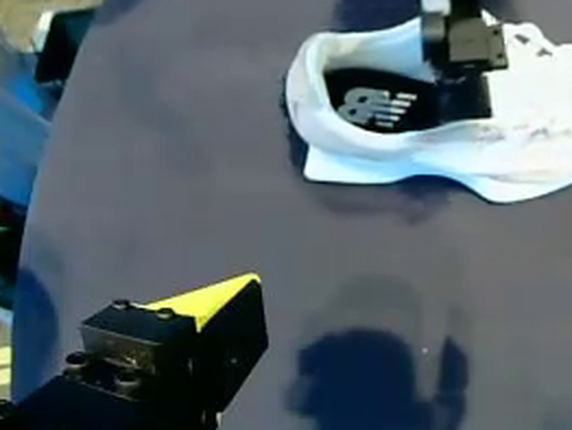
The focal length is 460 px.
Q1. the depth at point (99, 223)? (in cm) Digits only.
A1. 41.7

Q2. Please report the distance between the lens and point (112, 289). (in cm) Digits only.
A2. 40.1

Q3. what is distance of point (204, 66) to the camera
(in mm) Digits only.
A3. 428

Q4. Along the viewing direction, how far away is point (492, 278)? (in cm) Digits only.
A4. 33.8

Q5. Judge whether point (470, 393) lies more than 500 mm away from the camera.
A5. nope

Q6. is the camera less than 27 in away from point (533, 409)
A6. yep

